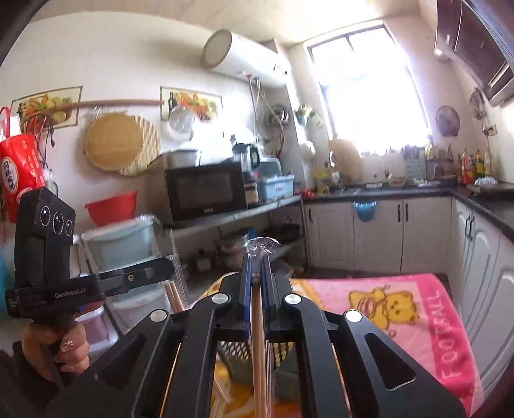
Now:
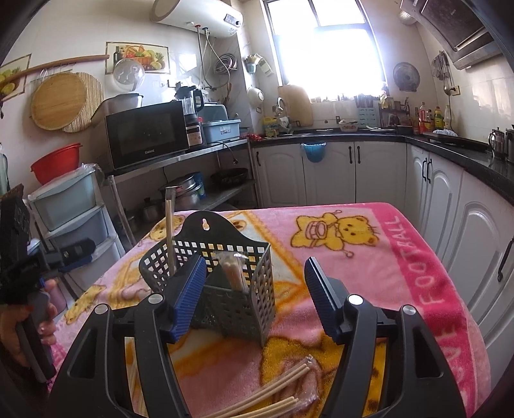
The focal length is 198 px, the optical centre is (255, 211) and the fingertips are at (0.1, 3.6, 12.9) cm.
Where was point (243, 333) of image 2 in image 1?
[298, 400]
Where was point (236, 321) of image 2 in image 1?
[294, 391]
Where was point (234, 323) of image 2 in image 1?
[292, 393]
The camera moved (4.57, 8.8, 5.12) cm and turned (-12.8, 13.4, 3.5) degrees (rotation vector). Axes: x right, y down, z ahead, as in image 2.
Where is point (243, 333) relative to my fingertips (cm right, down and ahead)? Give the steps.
In image 1: (298, 400)
Lens distortion: too large to triangulate
Estimated depth: about 22.1 cm
Right of the camera: about -1.5 cm
Down from the camera: about 15.8 cm
Offset = (right, down, depth) - fingertips = (-1.5, 15.8, 22.1) - (0.1, 3.6, 12.9) = (-1.6, 12.2, 9.2) cm
Is that point where the fingertips would close? no
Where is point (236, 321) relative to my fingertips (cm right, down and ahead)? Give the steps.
In image 1: (294, 391)
Lens distortion: too large to triangulate
Estimated depth: about 21.2 cm
Right of the camera: about -2.2 cm
Down from the camera: about 13.3 cm
Offset = (right, down, depth) - fingertips = (-2.2, 13.3, 21.2) - (0.1, 3.6, 12.9) = (-2.3, 9.7, 8.3) cm
Is that point where the fingertips would close? no
